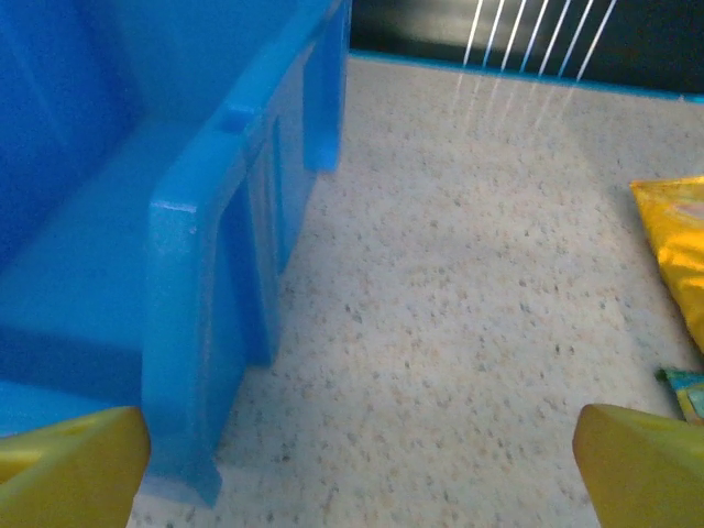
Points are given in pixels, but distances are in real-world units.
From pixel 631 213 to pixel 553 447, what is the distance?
17.3 centimetres

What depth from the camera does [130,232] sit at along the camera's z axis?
0.223 m

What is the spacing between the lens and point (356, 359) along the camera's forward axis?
7.44 inches

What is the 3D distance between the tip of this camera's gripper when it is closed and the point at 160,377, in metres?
0.045

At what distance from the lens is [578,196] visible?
276mm

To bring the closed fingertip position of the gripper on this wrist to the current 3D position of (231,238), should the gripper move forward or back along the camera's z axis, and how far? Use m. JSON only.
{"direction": "forward", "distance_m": 0.030}

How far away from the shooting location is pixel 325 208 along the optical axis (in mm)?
251

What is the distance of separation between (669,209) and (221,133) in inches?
9.71

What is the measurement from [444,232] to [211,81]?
0.170 meters

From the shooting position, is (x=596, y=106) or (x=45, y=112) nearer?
(x=45, y=112)

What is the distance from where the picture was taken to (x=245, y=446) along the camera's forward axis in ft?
0.532

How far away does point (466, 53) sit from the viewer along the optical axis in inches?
15.93

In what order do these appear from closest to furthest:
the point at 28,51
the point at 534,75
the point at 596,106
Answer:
the point at 28,51, the point at 596,106, the point at 534,75

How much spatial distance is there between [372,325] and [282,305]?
0.044 metres

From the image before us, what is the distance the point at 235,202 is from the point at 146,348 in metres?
0.043

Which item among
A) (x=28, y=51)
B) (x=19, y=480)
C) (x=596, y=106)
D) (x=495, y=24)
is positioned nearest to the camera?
(x=19, y=480)

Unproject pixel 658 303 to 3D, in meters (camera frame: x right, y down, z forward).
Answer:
(0.159, 0.018, 0.222)

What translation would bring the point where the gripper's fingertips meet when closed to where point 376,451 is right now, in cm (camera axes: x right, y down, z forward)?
(0.7, 3.5, 7.1)

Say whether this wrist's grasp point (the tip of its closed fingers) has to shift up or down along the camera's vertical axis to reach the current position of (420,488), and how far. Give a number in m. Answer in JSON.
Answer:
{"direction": "down", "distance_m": 0.046}

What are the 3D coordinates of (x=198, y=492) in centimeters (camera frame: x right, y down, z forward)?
(-4.2, 6.1, 11.6)

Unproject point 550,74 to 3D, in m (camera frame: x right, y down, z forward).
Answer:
(0.189, -0.186, 0.410)

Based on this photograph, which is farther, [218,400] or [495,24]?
[495,24]

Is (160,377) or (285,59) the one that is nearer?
(160,377)

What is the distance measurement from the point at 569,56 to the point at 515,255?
10.71 inches

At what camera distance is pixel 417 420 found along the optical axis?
0.173 meters

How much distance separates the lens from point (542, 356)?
196 millimetres

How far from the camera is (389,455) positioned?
0.536ft
